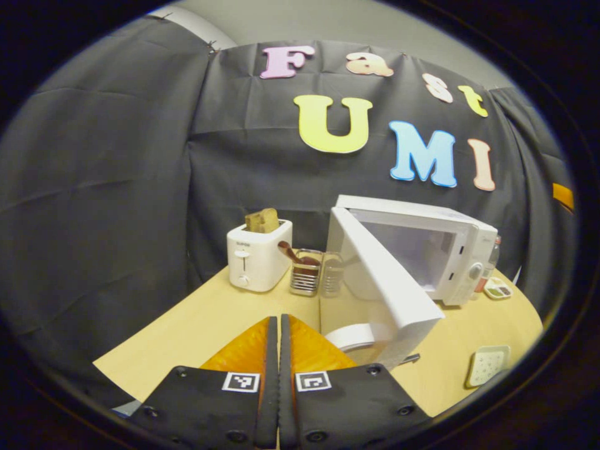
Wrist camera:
Input: How far is the toaster at (257, 255) from me, looking through this camera, in inches?
Output: 18.5
Input: Using depth, how far is the light wooden table at (202, 325) from the toaster at (257, 255), in inches?
Output: 9.0
Input: What distance is the light wooden table at (202, 325) from the camera at, in inches?
Output: 13.5
Input: Tell which is farther away: pixel (392, 283) or pixel (125, 174).
Output: pixel (125, 174)
Input: Has pixel (117, 259) got more than 7.8 inches of space between it and the camera?
Output: Yes
Input: How far is pixel (117, 258) from me, looking through this camera, in inches?
Output: 18.9
